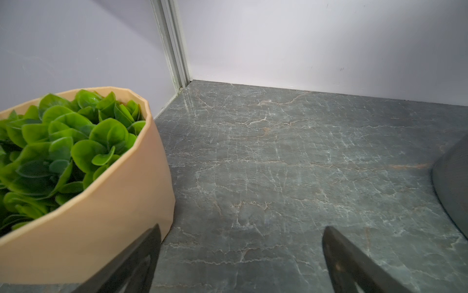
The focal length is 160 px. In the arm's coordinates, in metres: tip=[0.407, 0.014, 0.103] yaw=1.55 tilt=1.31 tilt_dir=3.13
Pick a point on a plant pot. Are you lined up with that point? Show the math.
Plant pot: at (61, 248)
Spot straight below the gripper: (237, 279)
Error right in the picture ≈ -0.092 m
Error up in the picture ≈ -0.006 m, ignoring height (the point only appears above the landing spot because of the viewpoint)
Picture right, in the arm's axes = (cos(yaw), sin(yaw)) = (cos(1.55), sin(1.55)) = (0.021, 1.000)
Picture up, in the arm's axes = (-sin(yaw), cos(yaw)) = (-1.000, 0.021)
Move = error right × picture right + error up × picture up = -0.092 × (0.021, 1.000) + (-0.006) × (-1.000, 0.021) = (0.004, -0.092) m
Target = tip + move = (0.407, 0.014) + (0.004, -0.092) = (0.411, -0.078) m
Length of the move = √(0.004² + (-0.092)²) = 0.092 m
Lined up (within 0.02 m)? 0.092 ≥ 0.02, so no
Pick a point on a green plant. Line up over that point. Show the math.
Green plant: at (62, 142)
Spot straight below the gripper: (237, 279)
Error right in the picture ≈ -0.111 m
Error up in the picture ≈ 0.044 m
Picture right, in the arm's axes = (cos(yaw), sin(yaw)) = (cos(1.55), sin(1.55)) = (0.021, 1.000)
Picture up, in the arm's axes = (-sin(yaw), cos(yaw)) = (-1.000, 0.021)
Move = error right × picture right + error up × picture up = -0.111 × (0.021, 1.000) + 0.044 × (-1.000, 0.021) = (-0.046, -0.110) m
Target = tip + move = (0.407, 0.014) + (-0.046, -0.110) = (0.361, -0.096) m
Length of the move = √((-0.046)² + (-0.110)²) = 0.119 m
Already lined up (within 0.02 m)? 0.119 ≥ 0.02, so no
